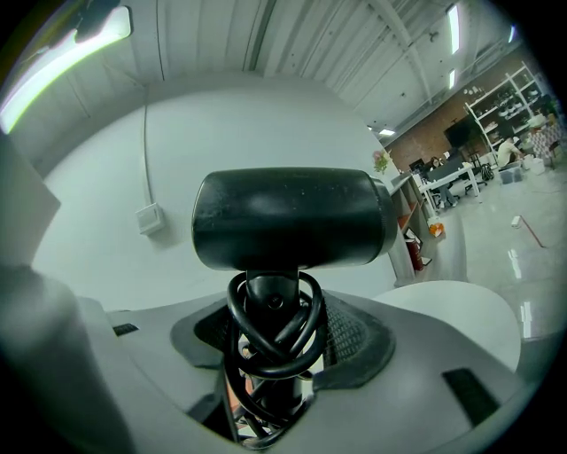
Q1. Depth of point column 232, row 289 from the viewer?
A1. 9.1 centimeters

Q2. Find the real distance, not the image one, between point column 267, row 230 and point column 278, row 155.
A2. 65.4 centimeters

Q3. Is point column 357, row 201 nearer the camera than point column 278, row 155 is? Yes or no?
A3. Yes

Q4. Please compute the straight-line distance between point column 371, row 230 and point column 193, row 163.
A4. 64.4 centimeters

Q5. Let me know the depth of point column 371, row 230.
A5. 7.6 centimeters

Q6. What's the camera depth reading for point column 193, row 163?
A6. 47.7 centimeters

